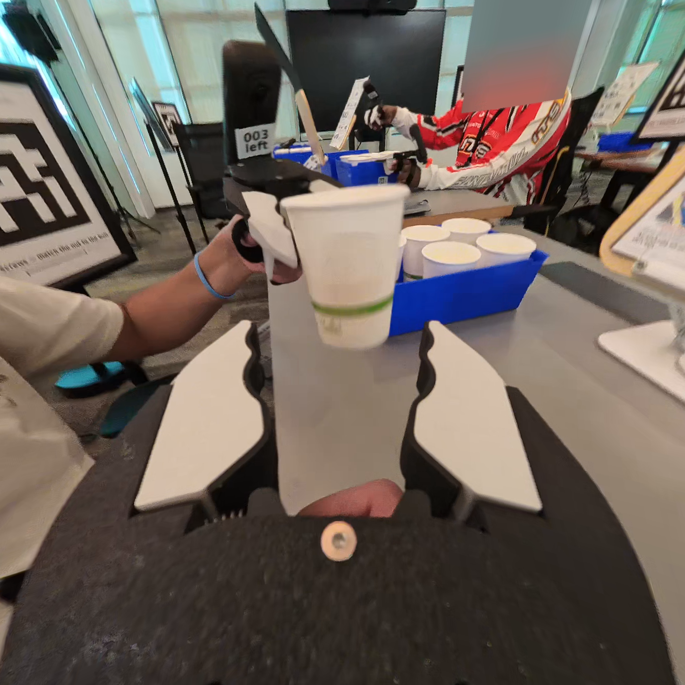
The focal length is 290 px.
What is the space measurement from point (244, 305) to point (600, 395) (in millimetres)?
2024

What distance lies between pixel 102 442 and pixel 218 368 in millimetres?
1534

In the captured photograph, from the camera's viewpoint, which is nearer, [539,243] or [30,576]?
[30,576]

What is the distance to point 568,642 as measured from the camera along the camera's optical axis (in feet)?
0.129

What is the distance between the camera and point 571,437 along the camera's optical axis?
0.318 metres

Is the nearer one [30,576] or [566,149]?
[30,576]

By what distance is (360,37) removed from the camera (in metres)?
2.988

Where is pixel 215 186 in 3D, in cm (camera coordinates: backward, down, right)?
(-233.8, -126.7, -103.2)

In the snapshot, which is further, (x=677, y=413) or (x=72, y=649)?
(x=677, y=413)

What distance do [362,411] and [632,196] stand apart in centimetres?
314.9

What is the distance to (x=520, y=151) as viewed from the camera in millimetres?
1053

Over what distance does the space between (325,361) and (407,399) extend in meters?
0.136

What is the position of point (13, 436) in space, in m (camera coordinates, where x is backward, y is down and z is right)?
(-0.255, 0.083, -0.292)

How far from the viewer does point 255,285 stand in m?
2.306

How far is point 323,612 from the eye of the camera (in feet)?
0.136

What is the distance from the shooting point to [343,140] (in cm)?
202.9

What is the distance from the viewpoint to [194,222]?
12.653 feet

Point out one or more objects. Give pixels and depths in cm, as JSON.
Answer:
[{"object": "grey table", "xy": [556, 389], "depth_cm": 37.2}, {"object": "cup", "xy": [346, 267], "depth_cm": 19.2}]
